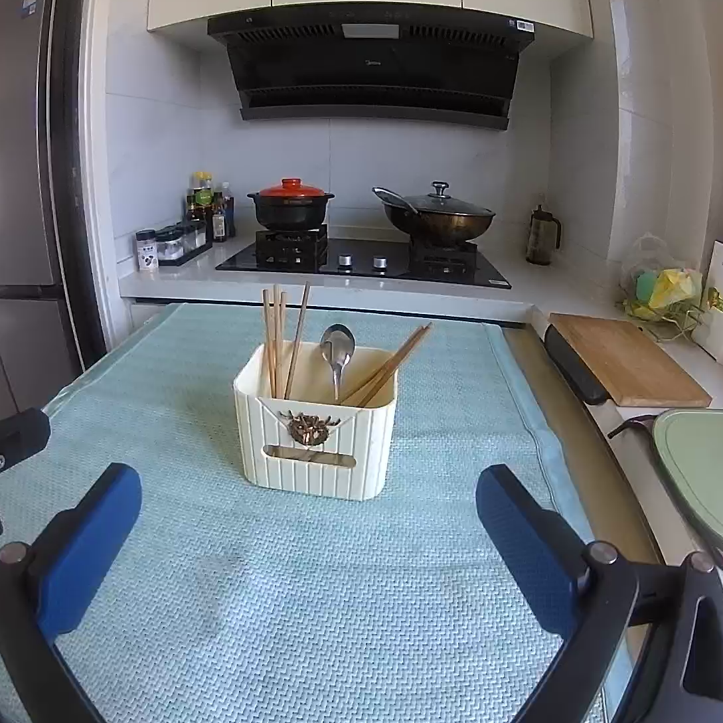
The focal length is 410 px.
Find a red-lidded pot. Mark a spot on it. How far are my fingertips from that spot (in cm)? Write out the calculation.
Where the fingertips would meet: pixel (310, 456), depth ≈ 12.9 cm
Red-lidded pot: pixel (291, 204), depth ≈ 106.3 cm
Ahead = object depth − fingertip depth = 106.3 − 12.9 = 93.4 cm
Right of the fingertips ≈ -4.4 cm
Down from the fingertips ≈ -41.5 cm
Straight-line distance = √(ahead² + right² + down²) = √(93.4² + (-4.4)² + (-41.5)²) = 102.3 cm
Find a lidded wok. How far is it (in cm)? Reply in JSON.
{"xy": [437, 218], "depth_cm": 94.4}
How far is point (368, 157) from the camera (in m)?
1.269
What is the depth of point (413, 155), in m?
1.234
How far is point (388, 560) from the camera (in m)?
0.345
